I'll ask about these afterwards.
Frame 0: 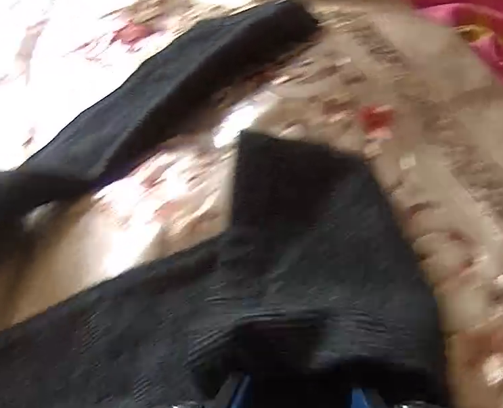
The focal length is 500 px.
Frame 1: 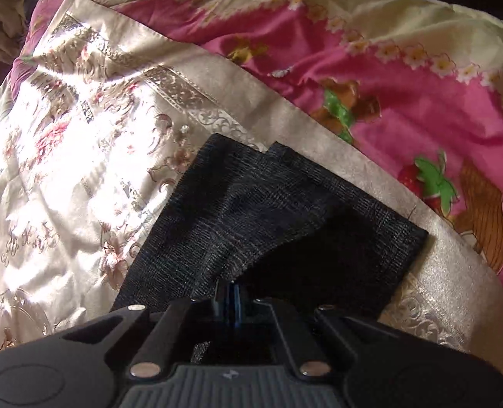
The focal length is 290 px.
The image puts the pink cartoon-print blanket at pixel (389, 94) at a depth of 19.3 centimetres.
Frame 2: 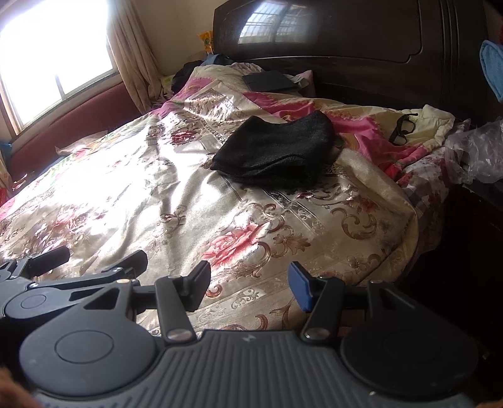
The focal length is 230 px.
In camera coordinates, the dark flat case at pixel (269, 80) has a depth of 81.0 centimetres.
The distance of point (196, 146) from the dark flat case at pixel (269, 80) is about 42.6 centimetres.
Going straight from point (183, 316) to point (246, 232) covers 25.4 centimetres.
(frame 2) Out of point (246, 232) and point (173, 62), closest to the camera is point (246, 232).
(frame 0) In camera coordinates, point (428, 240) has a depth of 21.4 centimetres.
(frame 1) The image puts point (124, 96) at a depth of 33.7 centimetres.
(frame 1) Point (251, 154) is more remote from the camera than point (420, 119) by 5.0 centimetres.
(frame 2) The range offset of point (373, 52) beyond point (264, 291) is 26.9 centimetres.
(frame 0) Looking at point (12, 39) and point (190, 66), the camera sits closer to point (190, 66).
